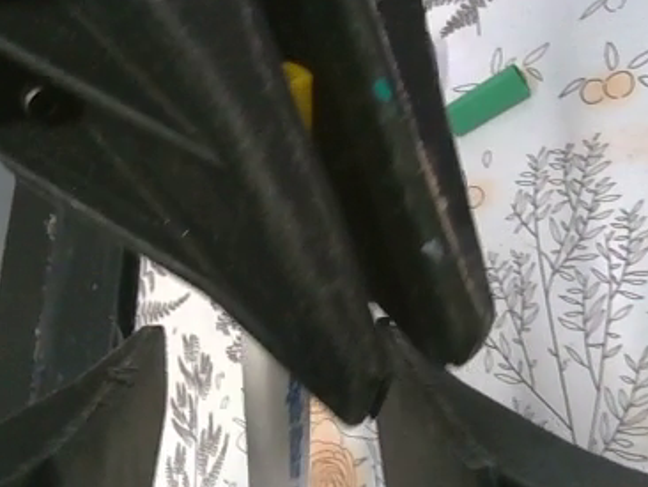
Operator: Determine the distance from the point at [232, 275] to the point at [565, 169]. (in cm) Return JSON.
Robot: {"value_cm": 17.0}
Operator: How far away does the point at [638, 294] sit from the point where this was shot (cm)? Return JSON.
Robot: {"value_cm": 21.0}
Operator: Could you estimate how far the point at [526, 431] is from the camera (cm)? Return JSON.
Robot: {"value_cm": 9.2}
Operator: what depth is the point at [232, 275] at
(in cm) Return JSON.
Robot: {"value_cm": 9.4}
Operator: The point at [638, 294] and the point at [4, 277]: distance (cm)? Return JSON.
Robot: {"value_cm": 36.4}
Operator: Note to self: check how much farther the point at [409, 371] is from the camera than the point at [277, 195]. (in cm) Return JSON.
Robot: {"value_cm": 3.8}
